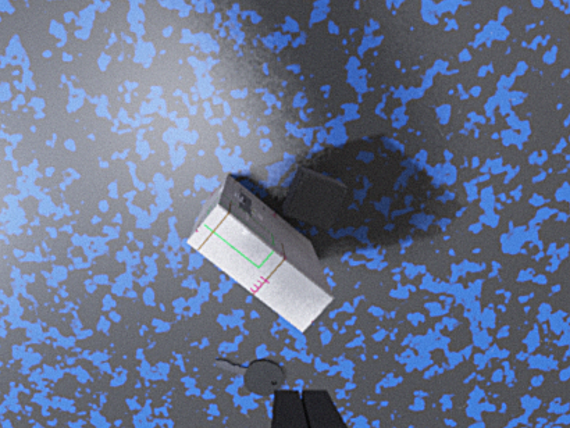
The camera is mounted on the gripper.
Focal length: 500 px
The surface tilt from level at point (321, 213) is 0 degrees.
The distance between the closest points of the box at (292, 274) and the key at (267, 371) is 7.0 centimetres.
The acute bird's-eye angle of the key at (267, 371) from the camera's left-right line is 23 degrees.
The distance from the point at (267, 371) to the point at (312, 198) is 13.3 centimetres.
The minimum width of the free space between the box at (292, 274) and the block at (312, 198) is 0.6 centimetres.
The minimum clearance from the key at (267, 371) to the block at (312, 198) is 10.6 centimetres.
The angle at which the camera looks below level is 77 degrees.
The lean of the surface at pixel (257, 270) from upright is 90 degrees.
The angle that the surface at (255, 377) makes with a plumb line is 90 degrees.
